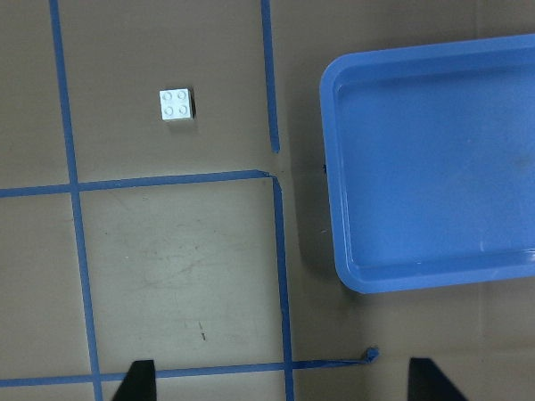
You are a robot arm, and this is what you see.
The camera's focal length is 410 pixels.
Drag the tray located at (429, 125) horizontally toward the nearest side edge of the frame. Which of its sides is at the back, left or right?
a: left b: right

a: left

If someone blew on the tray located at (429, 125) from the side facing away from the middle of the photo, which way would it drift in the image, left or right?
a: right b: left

b: left

